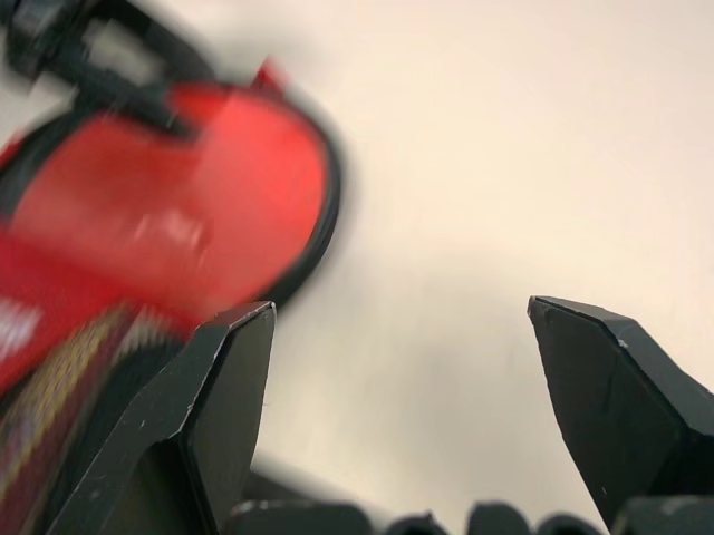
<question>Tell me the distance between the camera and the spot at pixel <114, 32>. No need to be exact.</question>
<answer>Approx. 24 centimetres.</answer>
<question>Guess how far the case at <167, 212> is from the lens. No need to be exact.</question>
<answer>Approx. 23 centimetres.</answer>
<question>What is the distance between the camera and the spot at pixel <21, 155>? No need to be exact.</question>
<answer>Approx. 24 centimetres.</answer>
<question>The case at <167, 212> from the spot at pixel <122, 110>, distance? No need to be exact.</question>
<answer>Approx. 6 centimetres.</answer>
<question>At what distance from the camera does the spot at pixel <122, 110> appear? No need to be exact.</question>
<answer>Approx. 23 centimetres.</answer>
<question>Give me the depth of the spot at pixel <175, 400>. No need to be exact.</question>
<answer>Approx. 6 centimetres.</answer>
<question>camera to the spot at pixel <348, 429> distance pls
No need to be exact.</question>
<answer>Approx. 18 centimetres.</answer>
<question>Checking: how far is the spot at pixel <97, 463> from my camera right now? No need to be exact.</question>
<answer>Approx. 6 centimetres.</answer>
